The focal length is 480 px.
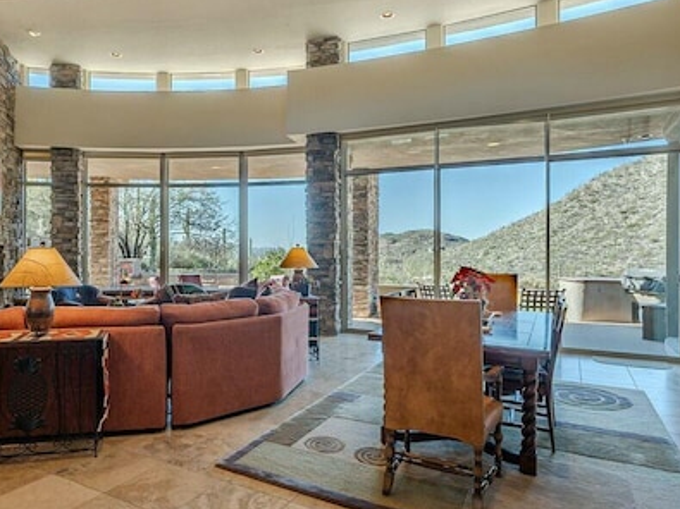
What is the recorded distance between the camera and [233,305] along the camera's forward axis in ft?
12.5

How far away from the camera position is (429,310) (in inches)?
99.5

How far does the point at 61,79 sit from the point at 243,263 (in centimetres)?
440

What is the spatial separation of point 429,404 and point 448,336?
1.27ft

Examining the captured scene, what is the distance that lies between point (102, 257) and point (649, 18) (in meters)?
8.27

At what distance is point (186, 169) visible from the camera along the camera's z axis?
810 centimetres

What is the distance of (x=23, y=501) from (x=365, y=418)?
2343 millimetres

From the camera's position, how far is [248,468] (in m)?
2.84

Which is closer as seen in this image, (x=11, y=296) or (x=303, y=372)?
(x=303, y=372)

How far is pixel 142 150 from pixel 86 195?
4.26 ft

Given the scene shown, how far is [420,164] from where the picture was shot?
23.2ft

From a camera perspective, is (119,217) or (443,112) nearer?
(443,112)

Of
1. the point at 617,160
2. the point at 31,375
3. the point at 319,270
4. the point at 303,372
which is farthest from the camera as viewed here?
the point at 319,270

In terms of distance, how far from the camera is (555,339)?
3319 mm

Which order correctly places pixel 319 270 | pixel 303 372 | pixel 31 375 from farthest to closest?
pixel 319 270
pixel 303 372
pixel 31 375

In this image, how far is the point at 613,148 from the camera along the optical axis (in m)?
6.21

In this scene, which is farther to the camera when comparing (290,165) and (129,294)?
(290,165)

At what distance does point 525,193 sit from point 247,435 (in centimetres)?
489

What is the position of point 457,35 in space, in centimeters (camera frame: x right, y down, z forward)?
(159, -308, 693)

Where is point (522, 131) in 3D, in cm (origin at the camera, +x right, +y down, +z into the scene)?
(231, -160, 655)

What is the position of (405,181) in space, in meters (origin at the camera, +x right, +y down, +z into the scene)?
(0.91, -1.08, 7.18)

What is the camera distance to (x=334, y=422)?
3684 mm

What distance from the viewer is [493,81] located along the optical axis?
20.3ft
